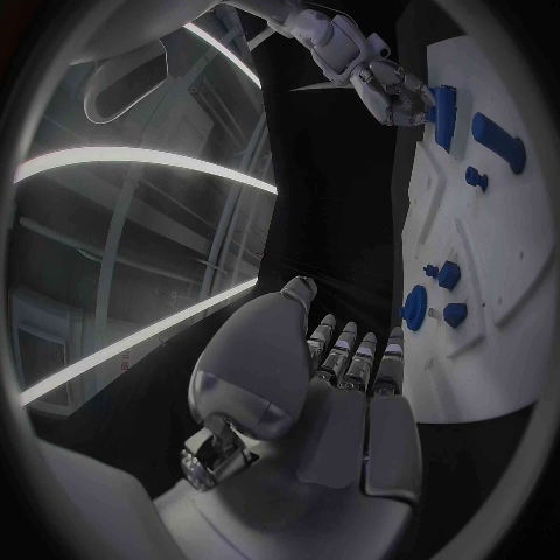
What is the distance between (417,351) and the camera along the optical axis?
161 mm

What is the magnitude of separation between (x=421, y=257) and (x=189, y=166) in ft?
5.801

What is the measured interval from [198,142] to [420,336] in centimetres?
293.2

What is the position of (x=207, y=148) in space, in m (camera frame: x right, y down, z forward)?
(-1.216, -1.722, 2.037)

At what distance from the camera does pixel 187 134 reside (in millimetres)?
1730

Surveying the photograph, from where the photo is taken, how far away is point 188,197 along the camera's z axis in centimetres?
193.3

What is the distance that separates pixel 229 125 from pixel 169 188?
1402 mm

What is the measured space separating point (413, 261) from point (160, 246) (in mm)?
2524

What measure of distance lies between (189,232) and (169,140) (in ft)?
3.841

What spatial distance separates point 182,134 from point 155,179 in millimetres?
719

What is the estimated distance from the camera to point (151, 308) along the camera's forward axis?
1.869m

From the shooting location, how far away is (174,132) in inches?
61.68

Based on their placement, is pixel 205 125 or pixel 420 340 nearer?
pixel 420 340

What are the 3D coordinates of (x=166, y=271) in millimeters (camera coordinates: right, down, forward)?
(-1696, -117, 1933)

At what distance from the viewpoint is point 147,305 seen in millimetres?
1817

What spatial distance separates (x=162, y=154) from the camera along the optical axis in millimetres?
989

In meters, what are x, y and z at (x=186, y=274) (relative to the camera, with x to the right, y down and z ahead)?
(-1.487, -0.081, 2.169)

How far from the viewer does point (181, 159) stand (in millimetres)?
1144

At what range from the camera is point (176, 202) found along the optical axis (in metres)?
1.812
